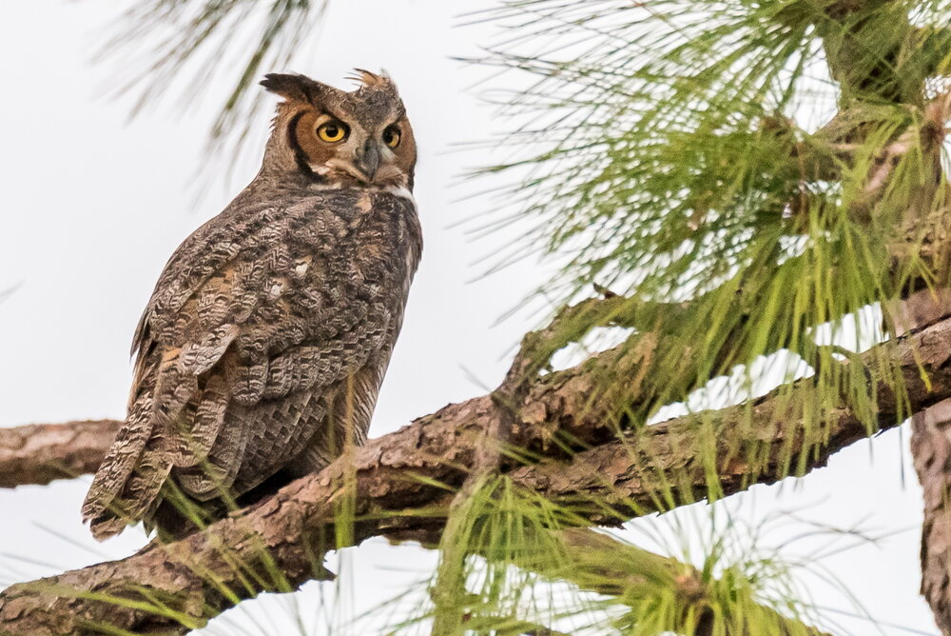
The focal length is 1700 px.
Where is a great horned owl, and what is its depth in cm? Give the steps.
Position in the image: (273, 313)
Edge pixels: (155, 526), (395, 89)
Apparent size = sqrt((395 - 155)^2 + (526 - 89)^2) = 499 px
Physical size ≈ 45.0 cm
Depth = focal length * physical size / apparent size = 1700 * 45.0 / 499 = 153.3 cm
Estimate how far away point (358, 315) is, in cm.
156.1
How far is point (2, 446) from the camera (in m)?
1.513
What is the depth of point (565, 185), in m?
1.063
